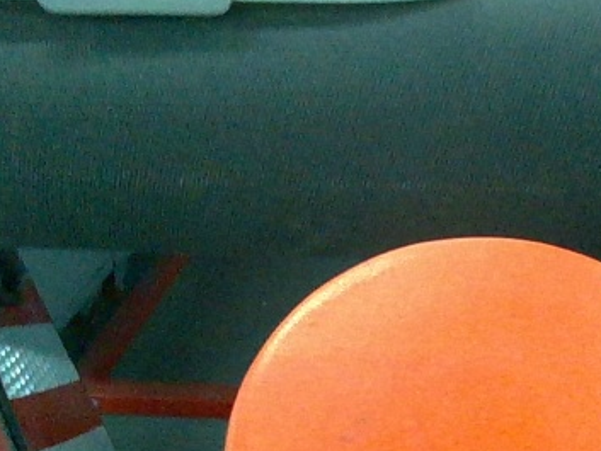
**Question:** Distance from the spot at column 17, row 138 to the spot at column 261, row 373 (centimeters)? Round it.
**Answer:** ~17 cm

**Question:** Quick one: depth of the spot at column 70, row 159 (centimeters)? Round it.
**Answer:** Close to 21 cm.

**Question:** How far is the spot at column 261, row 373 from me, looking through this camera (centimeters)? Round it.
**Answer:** It's roughly 7 cm from the lens.

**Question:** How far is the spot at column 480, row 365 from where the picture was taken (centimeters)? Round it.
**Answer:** 6 cm or so.

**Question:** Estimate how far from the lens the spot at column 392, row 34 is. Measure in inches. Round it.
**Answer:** Around 9 in.

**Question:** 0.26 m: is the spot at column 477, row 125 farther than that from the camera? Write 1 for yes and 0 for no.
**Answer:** 0

